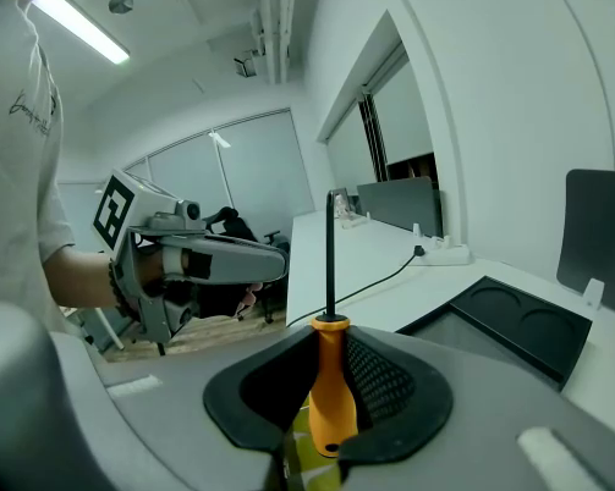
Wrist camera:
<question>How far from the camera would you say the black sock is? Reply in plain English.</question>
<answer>I don't see a black sock.</answer>
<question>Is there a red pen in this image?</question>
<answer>No</answer>
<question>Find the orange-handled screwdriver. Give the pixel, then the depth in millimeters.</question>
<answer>331,398, 101 mm</answer>
